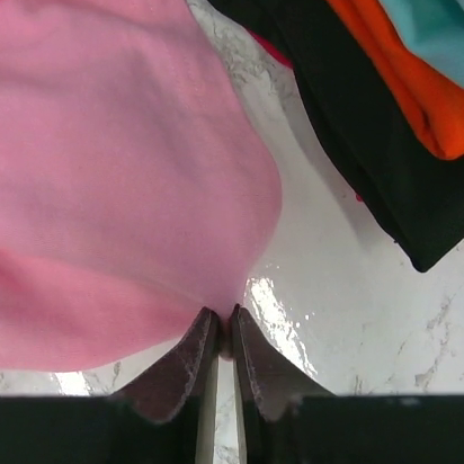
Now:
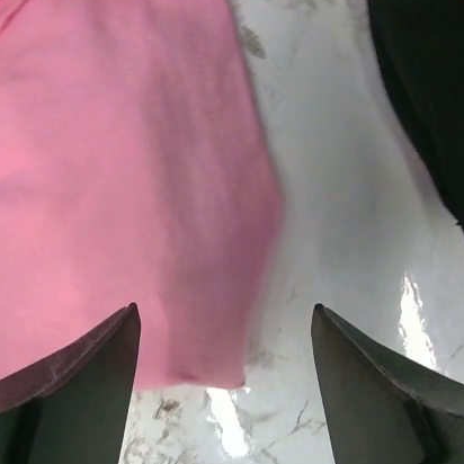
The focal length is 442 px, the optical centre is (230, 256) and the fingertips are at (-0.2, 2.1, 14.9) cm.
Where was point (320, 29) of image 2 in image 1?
[252, 98]
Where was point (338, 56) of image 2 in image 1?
[270, 118]
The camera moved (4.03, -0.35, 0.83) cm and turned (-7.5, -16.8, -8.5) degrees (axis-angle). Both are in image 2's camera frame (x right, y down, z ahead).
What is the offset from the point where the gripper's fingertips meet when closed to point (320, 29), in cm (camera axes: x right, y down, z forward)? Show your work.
Match in image 1: (252, 98)
Lens distortion: small
Corrected for the turn = (252, 98) rotated by (7.5, 16.8, 8.5) degrees = (425, 31)
Shift in x = 425 − 320 = 105 px
Pixels from centre = 425 − 230 = 195 px
Depth = (focal length × move right − pixels from centre × move ahead) ÷ shift = (442 × 4.03 − 195 × 0.83) ÷ 105 = (1781.26 − 161.85) ÷ 105 = 1619.41 ÷ 105 = 15.4 cm
Right of the camera = (x − centre x) × depth ÷ focal length = (320 − 230) × 15.4 ÷ 442 = 3.1 cm
Down from the camera = (y − centre y) × depth ÷ focal length = (29 − 256) × 15.4 ÷ 442 = -7.9 cm
From the fingertips = (right, down, depth) − fingertips = (3.1, -7.9, 15.4) − (-0.2, 2.1, 14.9) = (3.3, -10.0, 0.5) cm
Between the fingers? no
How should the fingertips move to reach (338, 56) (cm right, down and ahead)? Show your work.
Match in image 1: (270, 118)
Lens distortion: small
Corrected for the turn = (270, 118) rotated by (7.5, 16.8, 8.5) degrees = (443, 55)
Shift in x = 443 − 338 = 105 px
Pixels from centre = 443 − 230 = 213 px
Depth = (focal length × move right − pixels from centre × move ahead) ÷ shift = (442 × 4.03 − 213 × 0.83) ÷ 105 = (1781.26 − 176.79) ÷ 105 = 1604.47 ÷ 105 = 15.3 cm
Right of the camera = (x − centre x) × depth ÷ focal length = (338 − 230) × 15.3 ÷ 442 = 3.7 cm
Down from the camera = (y − centre y) × depth ÷ focal length = (56 − 256) × 15.3 ÷ 442 = -6.9 cm
From the fingertips = (right, down, depth) − fingertips = (3.7, -6.9, 15.3) − (-0.2, 2.1, 14.9) = (3.9, -9.0, 0.4) cm
Between the fingers? no
